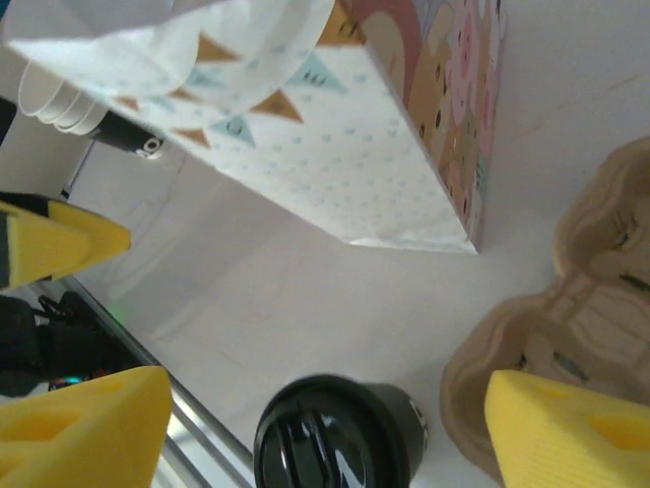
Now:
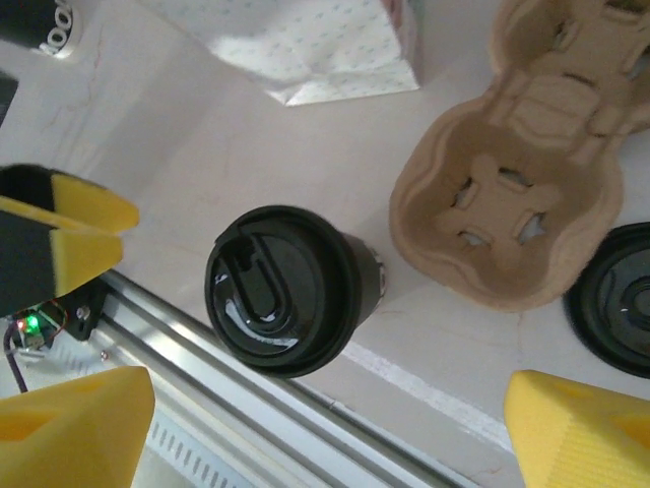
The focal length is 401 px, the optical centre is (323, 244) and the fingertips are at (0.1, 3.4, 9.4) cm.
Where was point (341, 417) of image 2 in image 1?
out of view
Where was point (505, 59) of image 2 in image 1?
[568, 263]
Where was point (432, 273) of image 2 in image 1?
[481, 465]
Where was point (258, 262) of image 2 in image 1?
[311, 439]
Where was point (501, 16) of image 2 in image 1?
[567, 221]
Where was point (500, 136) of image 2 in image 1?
[558, 331]
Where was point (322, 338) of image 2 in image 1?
out of view
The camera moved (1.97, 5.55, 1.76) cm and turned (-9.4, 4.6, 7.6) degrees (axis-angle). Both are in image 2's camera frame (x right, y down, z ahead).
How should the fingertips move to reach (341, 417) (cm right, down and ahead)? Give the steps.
Same point in image 1: out of view, so can't triangulate
Depth ≈ 30.6 cm
Right of the camera = (x - centre x) · depth / focal length = (341 - 323) · 30.6 / 401 = 1.4 cm
Down from the camera = (y - centre y) · depth / focal length = (417 - 244) · 30.6 / 401 = 13.2 cm
Offset = (right, down, depth) - fingertips = (1.4, 13.2, 30.6) - (0.1, 3.4, 9.4) = (1.3, 9.8, 21.2) cm
Is that point where the fingertips would close? no
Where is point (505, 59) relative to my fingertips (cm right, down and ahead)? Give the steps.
Same point in image 1: (568, 263)
Lens distortion: small
With the camera's turn undone = (568, 263) rotated by (9.4, -4.6, -7.6) degrees = (524, 168)
Parallax in y = 168 - 59 = 109 px
Pixels from centre = 168 - 244 = -76 px
Depth = (focal length · move down - pixels from centre · move ahead) / parallax = (401 · 5.55 - (-76) · 1.76) / 109 = (2225.55 - (-133.76)) / 109 = 2359.31 / 109 = 21.6 cm
Right of the camera ≈ 10.0 cm
Down from the camera ≈ -10.1 cm
Offset = (right, down, depth) - fingertips = (10.0, -10.1, 21.6) - (0.1, 3.4, 9.4) = (9.9, -13.5, 12.2) cm
Is that point where the fingertips would close? no
